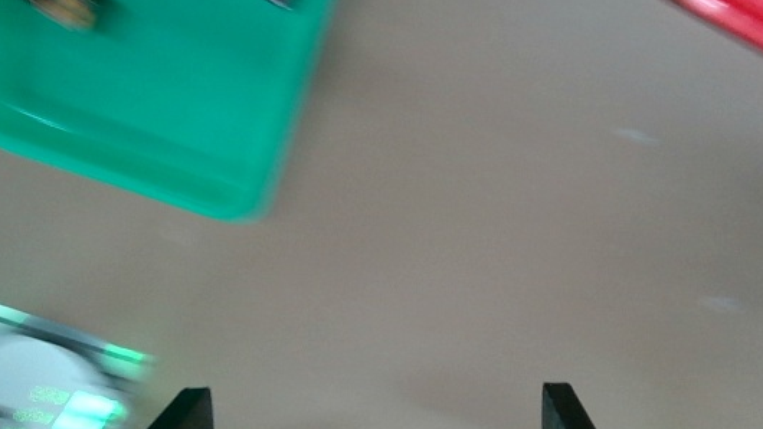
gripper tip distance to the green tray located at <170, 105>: 421 mm
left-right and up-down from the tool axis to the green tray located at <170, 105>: left: 212 mm; up: 104 mm
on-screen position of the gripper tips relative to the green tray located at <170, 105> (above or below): below
